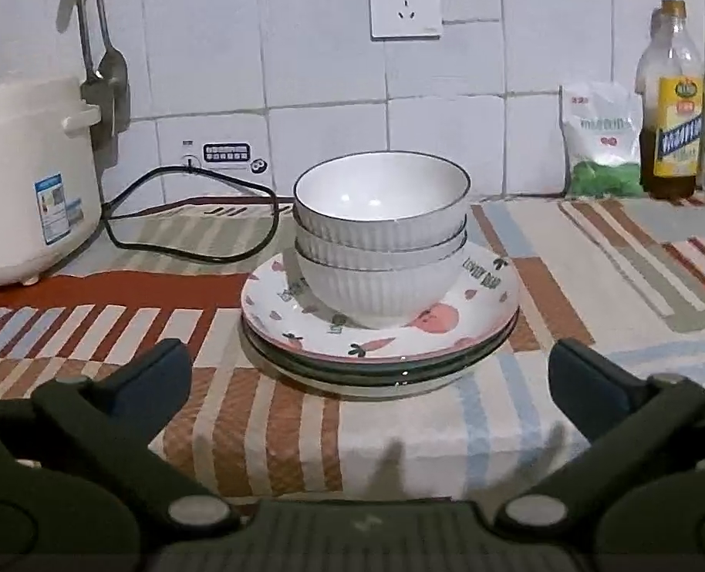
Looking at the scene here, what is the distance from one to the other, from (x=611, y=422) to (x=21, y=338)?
487 millimetres

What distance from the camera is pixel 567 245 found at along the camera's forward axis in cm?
56.5

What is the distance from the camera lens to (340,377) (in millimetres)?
345

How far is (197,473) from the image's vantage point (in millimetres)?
344

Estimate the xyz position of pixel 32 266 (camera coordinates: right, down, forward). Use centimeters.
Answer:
(-33.0, -1.1, 52.9)

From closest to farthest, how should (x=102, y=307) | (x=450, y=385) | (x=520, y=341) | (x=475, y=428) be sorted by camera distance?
(x=475, y=428)
(x=450, y=385)
(x=520, y=341)
(x=102, y=307)

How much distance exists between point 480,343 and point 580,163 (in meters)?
0.45

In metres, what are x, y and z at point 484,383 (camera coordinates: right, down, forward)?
(0.088, 0.067, 0.379)

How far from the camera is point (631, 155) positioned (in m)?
0.66

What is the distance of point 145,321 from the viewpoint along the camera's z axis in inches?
18.93

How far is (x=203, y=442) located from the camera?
1.136ft

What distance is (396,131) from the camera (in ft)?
2.32

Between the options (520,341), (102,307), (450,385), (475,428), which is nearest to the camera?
(475,428)

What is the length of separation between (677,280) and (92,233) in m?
0.64

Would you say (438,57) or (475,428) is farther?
(438,57)

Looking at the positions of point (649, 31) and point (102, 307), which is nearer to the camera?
point (102, 307)

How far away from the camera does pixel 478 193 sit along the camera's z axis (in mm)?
744

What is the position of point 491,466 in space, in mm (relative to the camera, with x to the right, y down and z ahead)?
(86, 115, 342)

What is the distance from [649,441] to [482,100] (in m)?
0.67

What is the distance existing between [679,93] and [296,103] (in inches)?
19.39

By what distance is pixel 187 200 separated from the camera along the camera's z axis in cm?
74.8

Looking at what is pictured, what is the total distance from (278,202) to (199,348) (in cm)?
32.4

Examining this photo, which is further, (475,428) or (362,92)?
(362,92)
